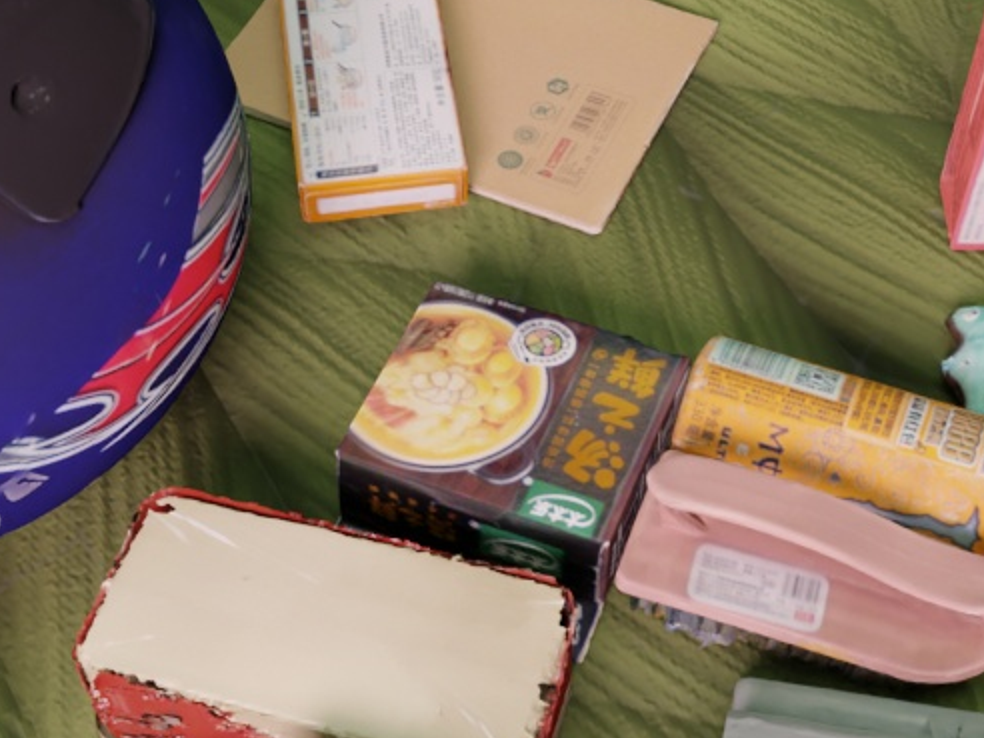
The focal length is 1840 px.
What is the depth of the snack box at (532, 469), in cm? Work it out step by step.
Endpoints: (686, 360), (577, 649)
Actual size ≈ 12.2 cm
Apparent size = √((686 - 577)² + (649 - 360)²) = 309 px
Distance from the camera = focal length × actual size / apparent size = 1840 × 12.2 / 309 = 72.6 cm
